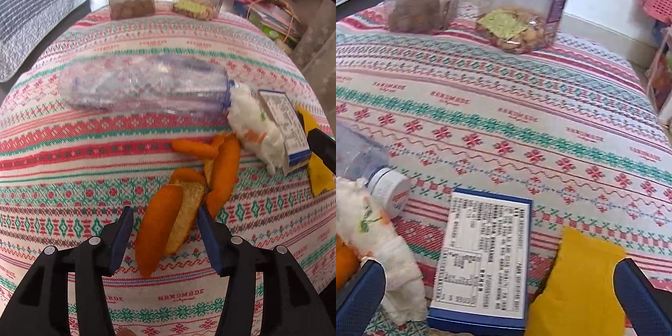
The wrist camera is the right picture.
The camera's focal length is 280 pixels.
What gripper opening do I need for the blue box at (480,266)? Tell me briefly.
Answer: 2.1 inches, roughly.
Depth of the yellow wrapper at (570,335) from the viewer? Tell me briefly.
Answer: The depth is 6.0 inches.
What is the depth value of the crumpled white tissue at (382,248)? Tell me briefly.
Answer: I'd estimate 5.3 inches.
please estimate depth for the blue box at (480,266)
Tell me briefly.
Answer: Looks like 6.4 inches.
